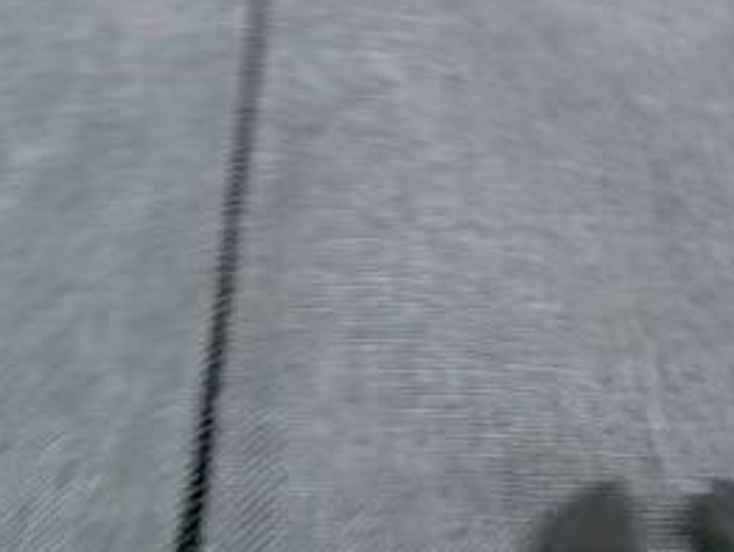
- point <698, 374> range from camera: 4 inches.
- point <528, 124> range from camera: 5 inches.
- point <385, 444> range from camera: 4 inches.
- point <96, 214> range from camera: 5 inches.
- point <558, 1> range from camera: 6 inches.
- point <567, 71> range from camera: 6 inches.
